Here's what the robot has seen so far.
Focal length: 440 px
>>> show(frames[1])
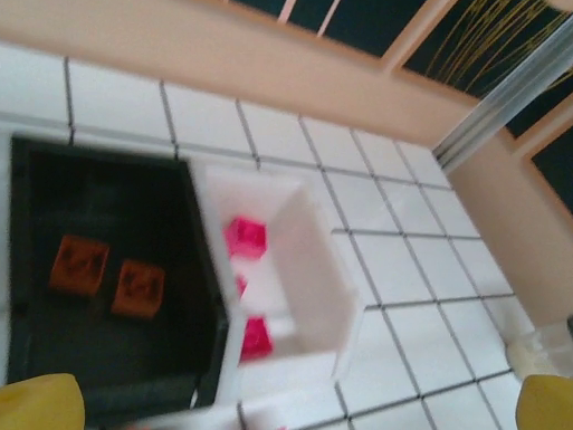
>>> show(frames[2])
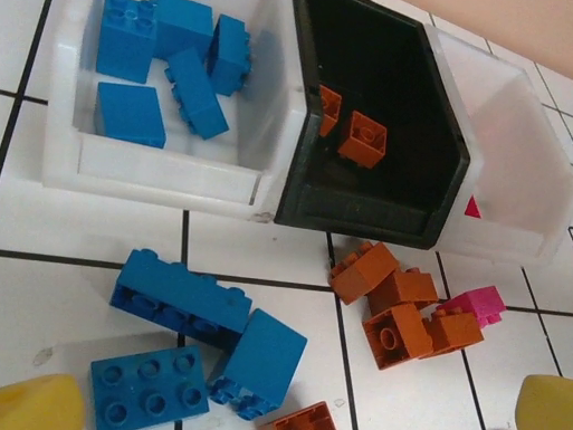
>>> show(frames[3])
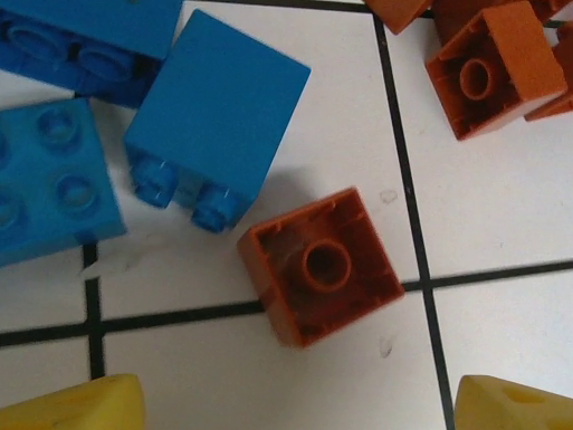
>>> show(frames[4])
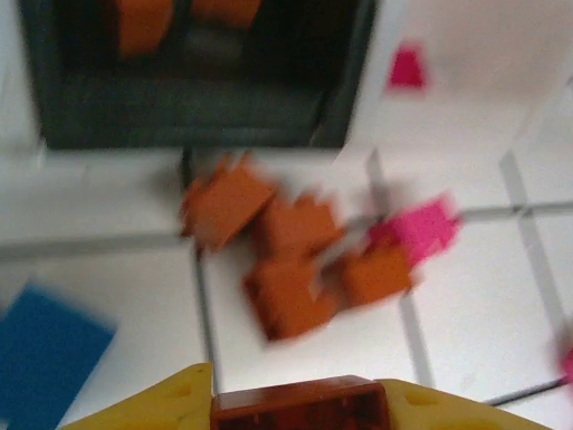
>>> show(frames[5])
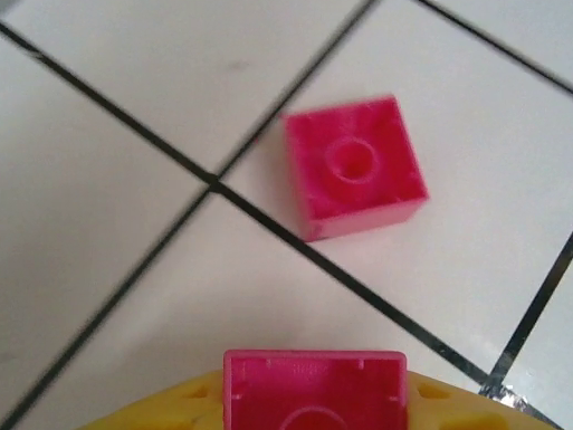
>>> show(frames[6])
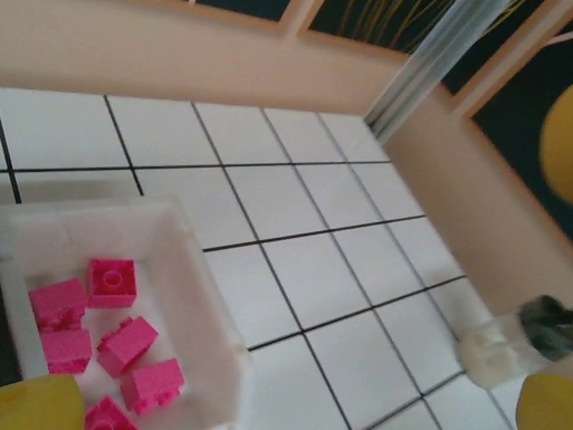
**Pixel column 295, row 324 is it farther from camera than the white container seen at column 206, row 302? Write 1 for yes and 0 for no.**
1

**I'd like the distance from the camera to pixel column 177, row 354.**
13.0 in from the camera.

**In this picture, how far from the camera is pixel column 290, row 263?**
About 17.7 in from the camera.

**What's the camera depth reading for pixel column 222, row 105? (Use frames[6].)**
The depth is 21.7 in.

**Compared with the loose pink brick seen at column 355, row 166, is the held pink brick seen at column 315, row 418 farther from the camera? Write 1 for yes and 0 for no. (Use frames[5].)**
0

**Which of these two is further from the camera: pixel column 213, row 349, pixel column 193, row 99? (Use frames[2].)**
I think pixel column 193, row 99.

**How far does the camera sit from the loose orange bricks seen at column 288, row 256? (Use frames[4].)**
Its depth is about 6.8 in.

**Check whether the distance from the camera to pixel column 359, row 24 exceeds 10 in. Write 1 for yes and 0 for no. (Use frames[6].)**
1

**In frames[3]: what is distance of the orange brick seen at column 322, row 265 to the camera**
Approximately 4.8 in.

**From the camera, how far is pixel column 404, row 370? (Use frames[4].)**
Somewhere near 8.1 in.

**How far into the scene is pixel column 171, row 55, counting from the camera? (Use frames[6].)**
Somewhere near 18.6 in.

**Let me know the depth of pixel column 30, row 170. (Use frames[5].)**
Estimated at 5.4 in.

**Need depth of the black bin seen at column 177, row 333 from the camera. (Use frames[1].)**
About 12.8 in from the camera.

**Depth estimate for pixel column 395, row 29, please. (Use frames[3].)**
That's 6.3 in.

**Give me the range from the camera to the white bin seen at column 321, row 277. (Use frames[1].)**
I'd estimate 15.1 in.

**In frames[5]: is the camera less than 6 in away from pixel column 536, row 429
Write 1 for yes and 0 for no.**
1

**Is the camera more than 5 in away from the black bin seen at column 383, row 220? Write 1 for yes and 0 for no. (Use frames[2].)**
1

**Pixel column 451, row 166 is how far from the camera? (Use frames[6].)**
Looks like 26.4 in.

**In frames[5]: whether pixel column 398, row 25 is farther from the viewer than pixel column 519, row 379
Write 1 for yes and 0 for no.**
1

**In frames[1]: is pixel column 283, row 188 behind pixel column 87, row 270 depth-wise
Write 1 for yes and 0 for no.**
1

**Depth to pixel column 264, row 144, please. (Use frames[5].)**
I'd estimate 5.6 in.

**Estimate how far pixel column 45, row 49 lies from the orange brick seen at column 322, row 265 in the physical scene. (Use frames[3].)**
About 3.6 in.

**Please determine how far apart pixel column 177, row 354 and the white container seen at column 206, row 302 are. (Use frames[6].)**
Close to 2.7 in.

